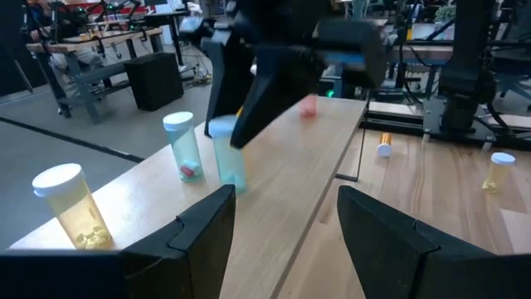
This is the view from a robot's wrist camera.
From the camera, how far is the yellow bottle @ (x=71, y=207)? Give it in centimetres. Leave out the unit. 16.9
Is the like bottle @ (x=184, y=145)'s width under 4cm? yes
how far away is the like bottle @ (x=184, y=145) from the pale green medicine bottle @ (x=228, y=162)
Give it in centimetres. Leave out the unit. 4.8
